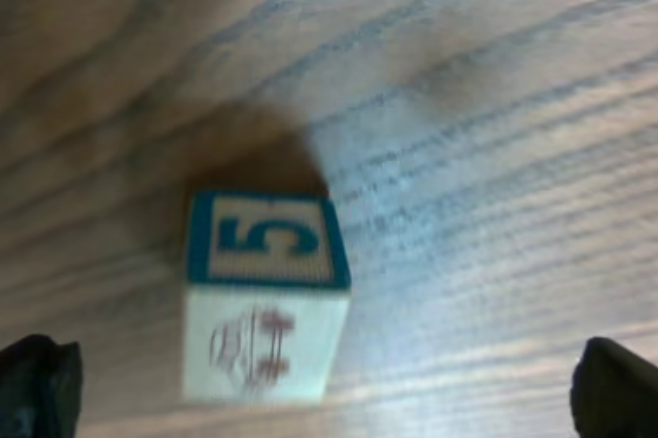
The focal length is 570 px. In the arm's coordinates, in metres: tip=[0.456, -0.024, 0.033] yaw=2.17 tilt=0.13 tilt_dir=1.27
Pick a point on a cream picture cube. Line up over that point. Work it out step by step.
Cream picture cube: pixel (265, 302)
Where the gripper would land: (296, 335)
Gap right in the picture ≈ -0.005 m
Gap up in the picture ≈ 0.008 m
Picture right, in the arm's axes = (cos(yaw), sin(yaw)) = (cos(2.17), sin(2.17)) = (-0.564, 0.826)
Picture up, in the arm's axes = (-sin(yaw), cos(yaw)) = (-0.826, -0.564)
Move = gap right × picture right + gap up × picture up = -0.005 × (-0.564, 0.826) + 0.008 × (-0.826, -0.564) = (-0.004, -0.009) m
Target = tip + move = (0.456, -0.024) + (-0.004, -0.009) = (0.452, -0.033) m
Distance to move = √((-0.004)² + (-0.009)²) = 0.010 m
Lined up already (within 0.02 m)? 0.010 < 0.02, so yes
